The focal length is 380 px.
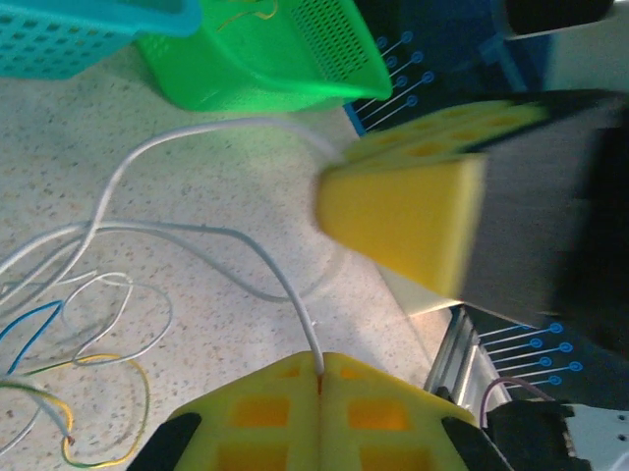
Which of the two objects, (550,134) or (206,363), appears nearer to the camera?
(550,134)

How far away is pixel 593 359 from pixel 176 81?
71.4 cm

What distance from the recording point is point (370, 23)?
2.094 ft

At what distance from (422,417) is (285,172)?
388mm

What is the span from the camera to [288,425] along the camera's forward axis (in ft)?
0.20

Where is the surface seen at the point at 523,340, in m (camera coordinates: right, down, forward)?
(0.360, 0.181, 0.654)

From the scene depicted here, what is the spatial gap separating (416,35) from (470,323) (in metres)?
0.50

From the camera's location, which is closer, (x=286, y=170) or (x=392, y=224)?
(x=392, y=224)

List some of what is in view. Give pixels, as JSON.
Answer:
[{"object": "pale cable", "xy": [307, 329]}, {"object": "green basket", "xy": [256, 59]}]

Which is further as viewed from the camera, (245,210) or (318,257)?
(318,257)

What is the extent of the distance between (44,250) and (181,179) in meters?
0.12

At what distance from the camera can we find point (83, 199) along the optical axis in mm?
246

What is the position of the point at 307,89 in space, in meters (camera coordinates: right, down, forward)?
(-0.006, -0.128, 0.336)

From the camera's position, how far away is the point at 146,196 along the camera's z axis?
283mm

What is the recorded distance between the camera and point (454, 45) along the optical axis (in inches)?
23.09

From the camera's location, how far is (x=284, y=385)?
0.07 m

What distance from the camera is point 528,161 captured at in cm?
8.4

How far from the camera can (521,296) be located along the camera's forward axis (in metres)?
0.10
